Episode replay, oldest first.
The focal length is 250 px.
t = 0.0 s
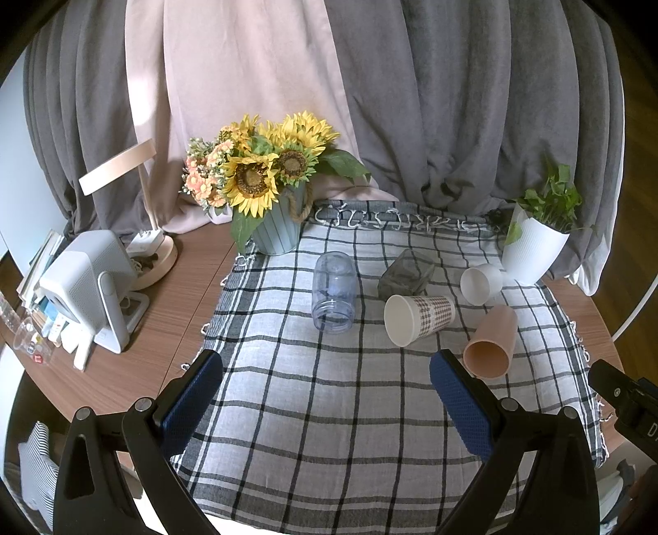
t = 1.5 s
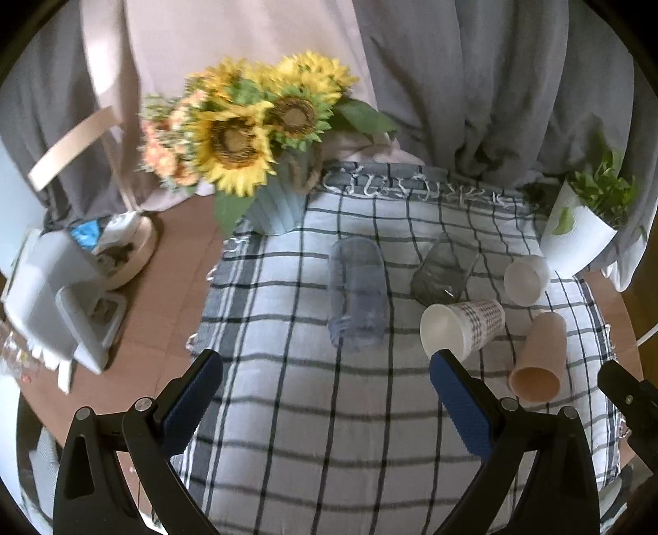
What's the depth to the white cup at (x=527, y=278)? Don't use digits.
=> Eleven inches.
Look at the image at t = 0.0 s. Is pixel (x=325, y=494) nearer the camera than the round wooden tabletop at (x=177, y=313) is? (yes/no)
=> Yes.
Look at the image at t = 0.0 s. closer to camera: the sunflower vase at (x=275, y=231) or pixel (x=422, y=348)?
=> Pixel (x=422, y=348).
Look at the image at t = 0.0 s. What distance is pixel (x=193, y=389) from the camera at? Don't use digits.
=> Three inches.
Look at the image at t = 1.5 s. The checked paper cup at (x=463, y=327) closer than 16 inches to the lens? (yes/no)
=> Yes.
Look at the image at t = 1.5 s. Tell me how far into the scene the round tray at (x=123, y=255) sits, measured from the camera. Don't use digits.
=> Fourteen inches.
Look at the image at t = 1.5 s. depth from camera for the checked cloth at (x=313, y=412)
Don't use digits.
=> Ten inches.
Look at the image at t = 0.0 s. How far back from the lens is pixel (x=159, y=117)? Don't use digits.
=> Seventeen inches.
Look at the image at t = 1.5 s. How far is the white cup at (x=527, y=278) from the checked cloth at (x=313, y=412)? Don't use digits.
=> Thirteen inches.
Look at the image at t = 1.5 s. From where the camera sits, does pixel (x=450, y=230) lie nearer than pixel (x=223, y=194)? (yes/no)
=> No.
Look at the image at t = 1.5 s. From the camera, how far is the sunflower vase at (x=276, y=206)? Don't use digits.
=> Fourteen inches.
